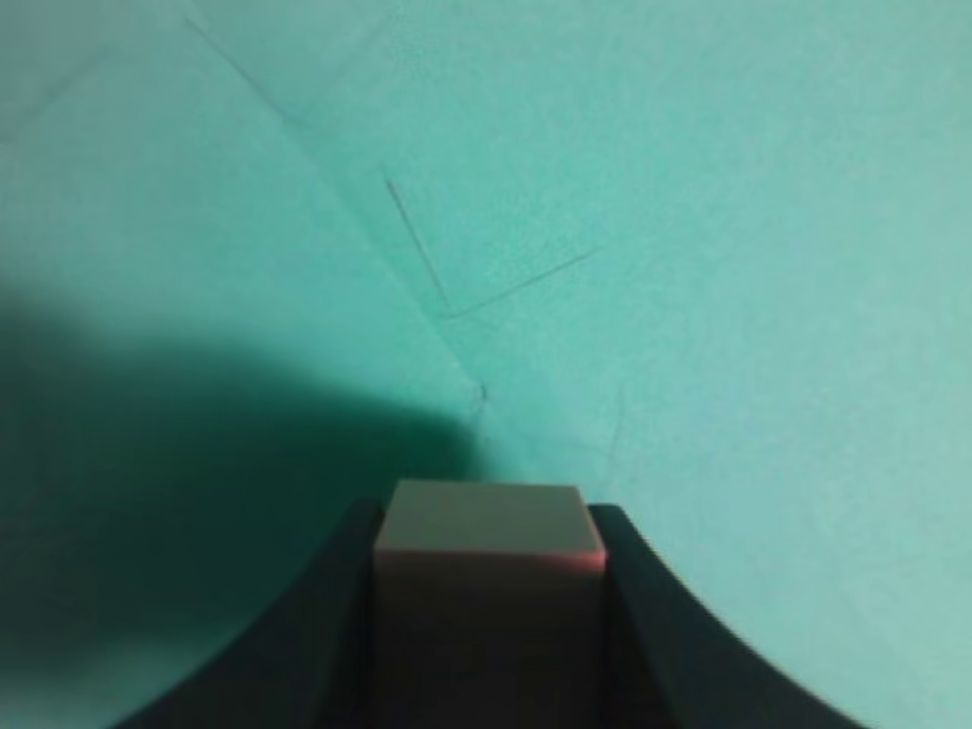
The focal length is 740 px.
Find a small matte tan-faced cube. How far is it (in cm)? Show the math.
Pixel: (488, 568)
Endpoints: (375, 605), (602, 605)
Span in the image = 602 - 375 = 227 px
Real span ≈ 2.9 cm
Depth = focal length · real span / span in the image = 740 · 2.9 / 227 = 9.5 cm
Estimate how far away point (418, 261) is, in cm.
14.5
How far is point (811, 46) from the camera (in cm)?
14.0
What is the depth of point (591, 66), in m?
0.140
